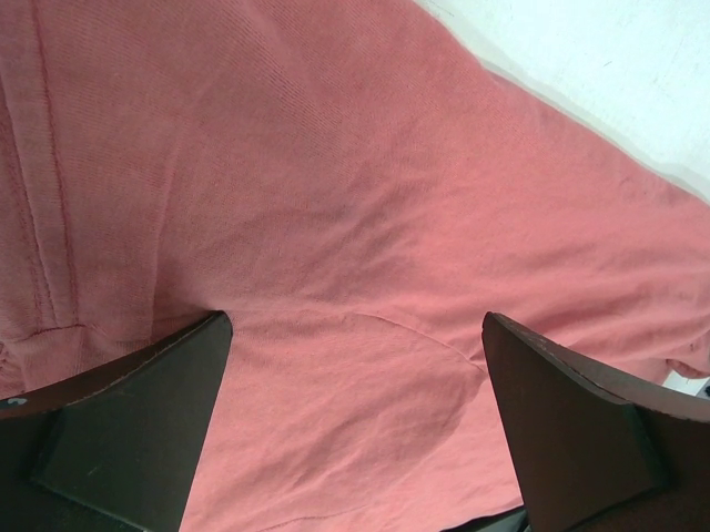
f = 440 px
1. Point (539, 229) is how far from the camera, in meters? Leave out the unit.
0.217
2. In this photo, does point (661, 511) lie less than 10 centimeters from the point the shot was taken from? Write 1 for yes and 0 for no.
1
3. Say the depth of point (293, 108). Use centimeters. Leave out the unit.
12.8
